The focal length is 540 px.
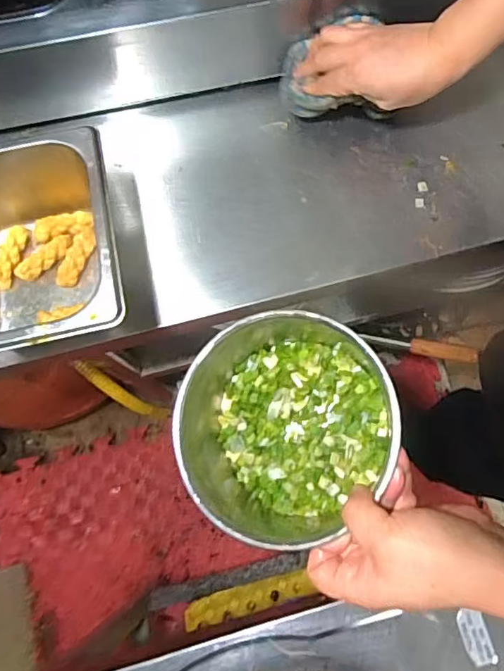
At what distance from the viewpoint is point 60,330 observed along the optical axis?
408mm

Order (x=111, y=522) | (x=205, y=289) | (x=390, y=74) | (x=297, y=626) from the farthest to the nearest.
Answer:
(x=111, y=522), (x=297, y=626), (x=205, y=289), (x=390, y=74)

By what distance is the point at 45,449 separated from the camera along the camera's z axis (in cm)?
126.5

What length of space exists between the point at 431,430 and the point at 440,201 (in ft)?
2.242

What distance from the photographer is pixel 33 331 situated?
407 millimetres

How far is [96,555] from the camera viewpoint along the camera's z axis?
1.181 m

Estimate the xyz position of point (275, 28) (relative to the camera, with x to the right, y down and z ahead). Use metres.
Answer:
(0.023, -0.297, 0.487)

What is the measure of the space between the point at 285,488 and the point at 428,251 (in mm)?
254

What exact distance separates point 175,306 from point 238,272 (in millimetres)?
68

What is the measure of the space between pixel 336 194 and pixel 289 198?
48mm

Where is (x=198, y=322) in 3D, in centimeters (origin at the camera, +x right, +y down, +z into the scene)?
(-4.8, -1.5, 50.6)

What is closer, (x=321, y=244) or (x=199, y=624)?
(x=321, y=244)

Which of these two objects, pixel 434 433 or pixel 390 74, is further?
pixel 434 433

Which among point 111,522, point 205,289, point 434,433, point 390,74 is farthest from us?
point 111,522

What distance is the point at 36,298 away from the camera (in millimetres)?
519

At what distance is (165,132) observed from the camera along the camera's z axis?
0.571 meters

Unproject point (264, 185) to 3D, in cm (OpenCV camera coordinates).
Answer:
(1.3, -15.4, 53.3)

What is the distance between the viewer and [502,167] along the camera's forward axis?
0.514 metres

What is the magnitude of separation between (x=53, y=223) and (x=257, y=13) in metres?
0.273

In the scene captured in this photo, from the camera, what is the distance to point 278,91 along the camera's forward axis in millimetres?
549

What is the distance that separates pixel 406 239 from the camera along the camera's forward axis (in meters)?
0.510

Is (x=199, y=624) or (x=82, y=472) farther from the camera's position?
(x=82, y=472)

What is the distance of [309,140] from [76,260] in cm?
26.1
